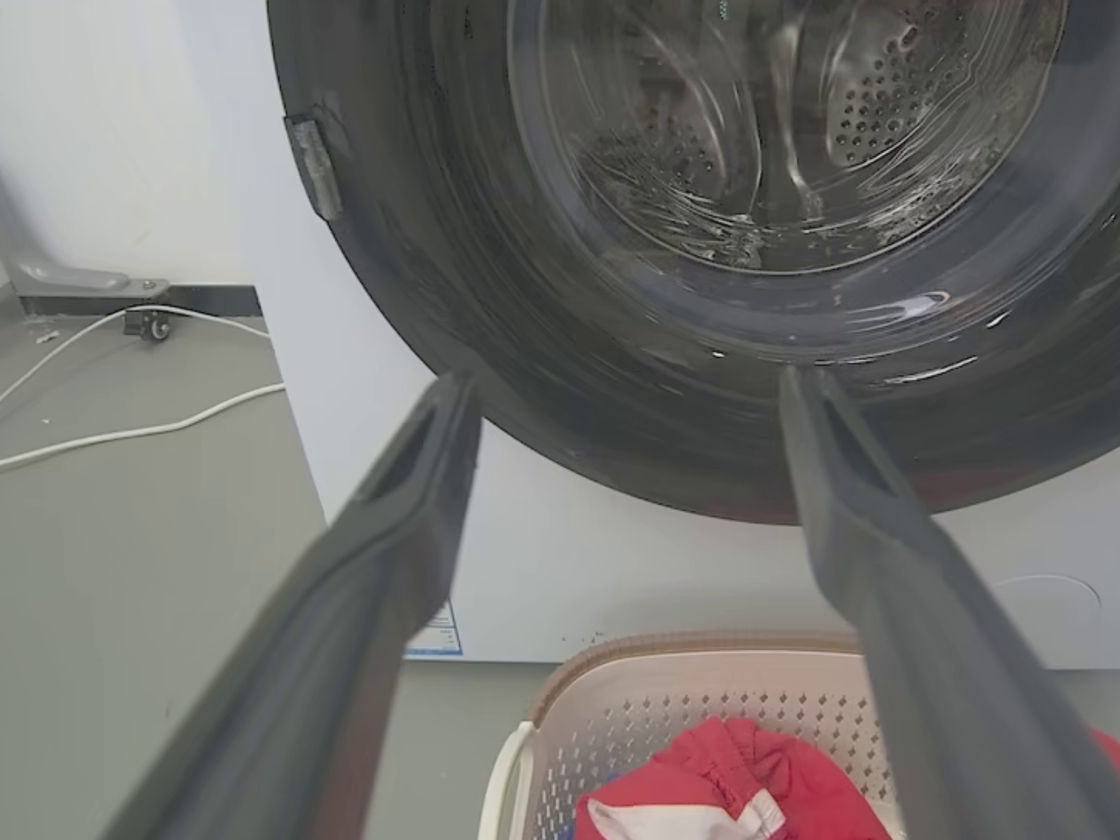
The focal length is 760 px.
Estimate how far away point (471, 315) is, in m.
0.389
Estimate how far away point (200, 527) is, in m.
0.768
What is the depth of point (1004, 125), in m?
0.403
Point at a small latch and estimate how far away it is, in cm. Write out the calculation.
Position in the image: (312, 164)
Opposite edges: (299, 117), (332, 220)
Span in the image = sqrt((332 - 299)^2 + (220 - 117)^2) = 108 px
Physical span ≈ 4.7 cm
Distance = focal length * physical span / span in the image = 760 * 4.7 / 108 = 33.1 cm
